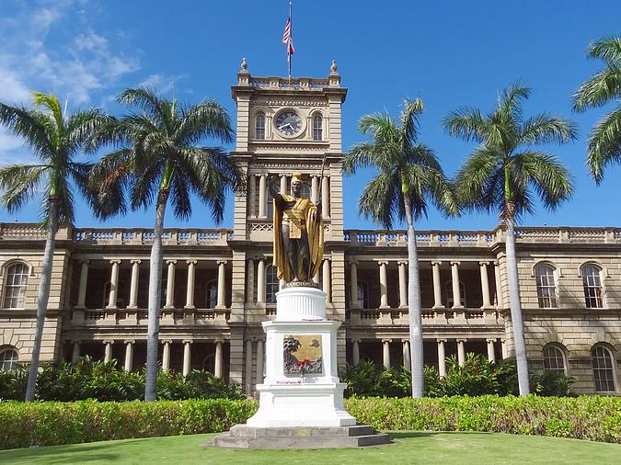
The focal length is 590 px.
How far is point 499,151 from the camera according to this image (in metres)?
23.0

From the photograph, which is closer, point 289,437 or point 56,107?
point 289,437

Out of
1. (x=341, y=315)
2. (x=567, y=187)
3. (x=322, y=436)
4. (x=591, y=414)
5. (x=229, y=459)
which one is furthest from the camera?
(x=341, y=315)

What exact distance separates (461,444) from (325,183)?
69.2 ft

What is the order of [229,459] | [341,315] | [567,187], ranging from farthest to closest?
1. [341,315]
2. [567,187]
3. [229,459]

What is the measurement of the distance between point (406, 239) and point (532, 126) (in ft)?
32.7

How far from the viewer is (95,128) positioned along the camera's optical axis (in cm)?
2184

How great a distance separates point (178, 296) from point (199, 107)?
1304 cm

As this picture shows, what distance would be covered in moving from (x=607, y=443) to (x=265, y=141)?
75.3 ft

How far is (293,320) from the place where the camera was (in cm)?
1140

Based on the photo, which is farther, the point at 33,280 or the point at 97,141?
the point at 33,280

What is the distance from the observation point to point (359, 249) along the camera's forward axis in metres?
30.4

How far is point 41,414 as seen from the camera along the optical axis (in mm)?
13442

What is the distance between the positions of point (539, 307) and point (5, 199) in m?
24.6

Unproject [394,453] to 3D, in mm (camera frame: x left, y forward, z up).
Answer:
(-1304, 9155, -3443)

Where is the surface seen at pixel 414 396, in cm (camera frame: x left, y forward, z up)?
(-382, 2158, -602)

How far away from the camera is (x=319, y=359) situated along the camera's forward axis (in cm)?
1120

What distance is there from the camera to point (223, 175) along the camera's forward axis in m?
23.2

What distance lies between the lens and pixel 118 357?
30.4 m

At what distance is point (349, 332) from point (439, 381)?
5257mm

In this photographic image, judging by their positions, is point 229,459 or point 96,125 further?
point 96,125

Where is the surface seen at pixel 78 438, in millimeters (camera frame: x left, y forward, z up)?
(5333, 13635, -4752)

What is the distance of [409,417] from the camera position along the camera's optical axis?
15.7 m
